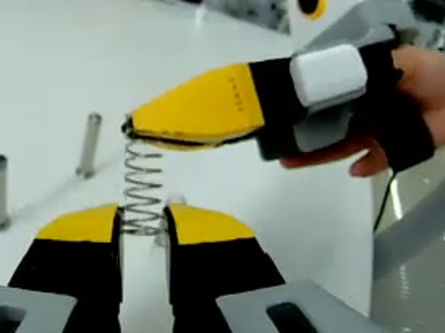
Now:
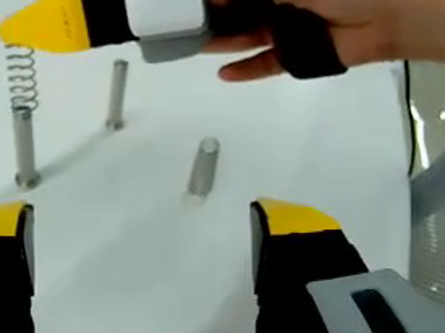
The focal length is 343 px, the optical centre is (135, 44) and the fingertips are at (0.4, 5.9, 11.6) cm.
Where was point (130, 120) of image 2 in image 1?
[100, 170]
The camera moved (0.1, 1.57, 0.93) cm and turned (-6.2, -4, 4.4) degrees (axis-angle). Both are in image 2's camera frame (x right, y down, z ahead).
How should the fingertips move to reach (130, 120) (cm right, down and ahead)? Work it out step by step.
Match in image 1: (100, 170)
Lens distortion: too large to triangulate
Estimated depth ≈ 29.2 cm
Right of the camera = (x − centre x) × depth ÷ focal length = (130 − 135) × 29.2 ÷ 343 = -0.4 cm
Down from the camera = (y − centre y) × depth ÷ focal length = (120 − 44) × 29.2 ÷ 343 = 6.5 cm
From the fingertips = (right, down, depth) − fingertips = (-0.4, 6.5, 29.2) − (0.4, 5.9, 11.6) = (-0.8, 0.6, 17.6) cm
Is that point where the fingertips would close? no
